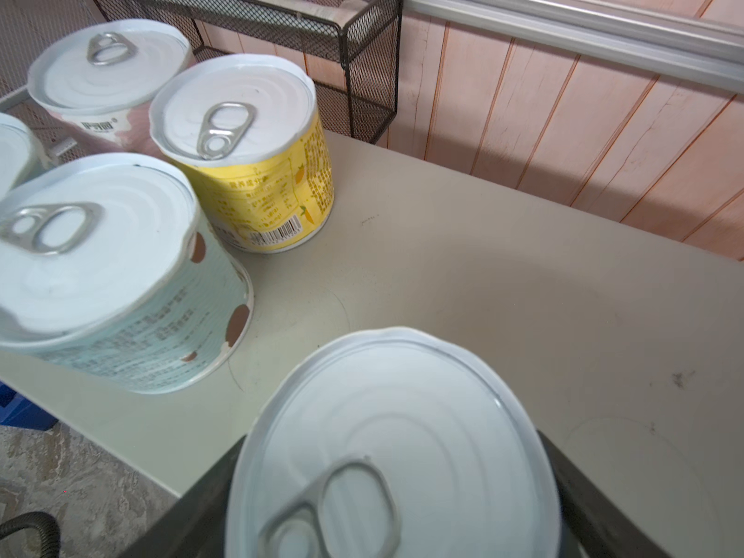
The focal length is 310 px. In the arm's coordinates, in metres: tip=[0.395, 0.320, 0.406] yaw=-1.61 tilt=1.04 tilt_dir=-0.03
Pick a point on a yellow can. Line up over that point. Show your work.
Yellow can: at (234, 117)
Going straight down, the gripper lands at: (382, 460)
Offset right in the image ≈ -0.065 m
Offset up in the image ≈ 0.123 m
Image right, in the arm's axes = (cos(yaw), sin(yaw)) = (cos(-1.61), sin(-1.61)) = (-0.039, -0.999)
Image up, in the arm's axes = (-sin(yaw), cos(yaw)) = (0.999, -0.039)
Move = offset right × image right + offset up × image up = -0.065 × (-0.039, -0.999) + 0.123 × (0.999, -0.039) = (0.125, 0.060) m
Goal = tip + move = (0.395, 0.320) + (0.125, 0.060) = (0.520, 0.380) m
Length of the move = √(0.125² + 0.060²) = 0.139 m
Lined up before the move (within 0.02 m)? 0.139 ≥ 0.02, so no
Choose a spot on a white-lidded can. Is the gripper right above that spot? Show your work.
White-lidded can: at (104, 283)
Going straight down, the gripper lands at: (382, 460)
Offset right in the image ≈ -0.088 m
Offset up in the image ≈ 0.044 m
Image right, in the arm's axes = (cos(yaw), sin(yaw)) = (cos(-1.61), sin(-1.61)) = (-0.039, -0.999)
Image up, in the arm's axes = (-sin(yaw), cos(yaw)) = (0.999, -0.039)
Move = offset right × image right + offset up × image up = -0.088 × (-0.039, -0.999) + 0.044 × (0.999, -0.039) = (0.047, 0.086) m
Goal = tip + move = (0.395, 0.320) + (0.047, 0.086) = (0.442, 0.406) m
Length of the move = √(0.047² + 0.086²) = 0.098 m
Lined up (within 0.02 m)? 0.098 ≥ 0.02, so no
